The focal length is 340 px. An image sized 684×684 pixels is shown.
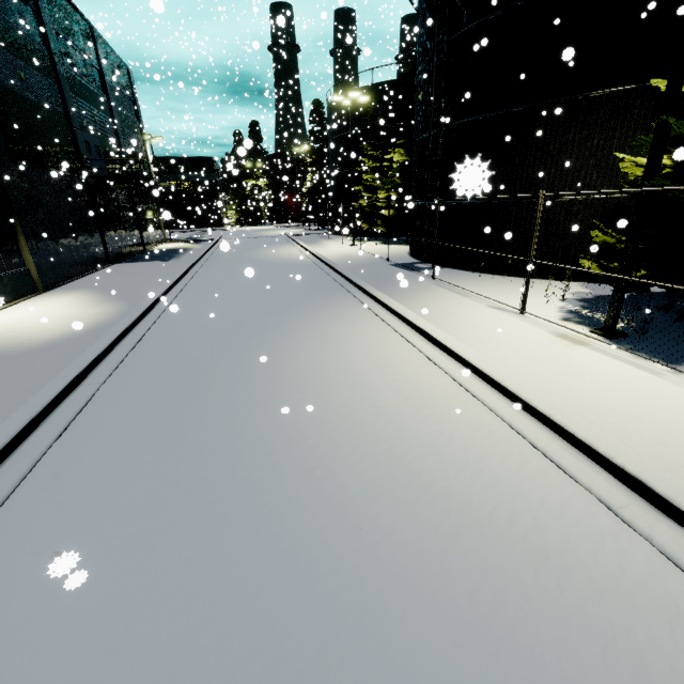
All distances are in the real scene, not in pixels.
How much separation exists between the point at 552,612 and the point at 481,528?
83cm

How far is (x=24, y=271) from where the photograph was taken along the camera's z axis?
13812mm

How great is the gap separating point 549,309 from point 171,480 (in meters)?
10.2

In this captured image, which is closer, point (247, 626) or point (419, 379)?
point (247, 626)

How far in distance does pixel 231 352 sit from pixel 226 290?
7063 mm

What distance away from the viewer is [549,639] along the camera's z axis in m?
2.58

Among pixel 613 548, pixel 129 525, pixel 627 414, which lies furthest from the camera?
pixel 627 414

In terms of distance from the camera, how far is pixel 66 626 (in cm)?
278

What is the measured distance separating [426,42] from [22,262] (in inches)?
790

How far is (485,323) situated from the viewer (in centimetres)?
905

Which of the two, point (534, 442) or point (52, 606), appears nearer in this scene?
point (52, 606)

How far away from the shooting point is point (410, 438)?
4.84 m

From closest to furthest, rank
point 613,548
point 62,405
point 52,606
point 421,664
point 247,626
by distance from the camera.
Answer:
1. point 421,664
2. point 247,626
3. point 52,606
4. point 613,548
5. point 62,405

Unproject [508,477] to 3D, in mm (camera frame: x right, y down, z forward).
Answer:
(1993, 1621, 4102)

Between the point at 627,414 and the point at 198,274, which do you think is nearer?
the point at 627,414

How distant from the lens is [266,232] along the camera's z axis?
47.3 meters

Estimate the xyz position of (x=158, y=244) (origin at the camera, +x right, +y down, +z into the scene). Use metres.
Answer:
(-18.10, -9.66, 33.78)

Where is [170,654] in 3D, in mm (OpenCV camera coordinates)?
(-1294, 2358, 2580)

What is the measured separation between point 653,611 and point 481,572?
1279 mm

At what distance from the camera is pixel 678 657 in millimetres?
2457

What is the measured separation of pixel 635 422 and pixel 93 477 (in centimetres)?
750

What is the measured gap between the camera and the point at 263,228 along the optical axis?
5775cm

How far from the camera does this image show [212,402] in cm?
596
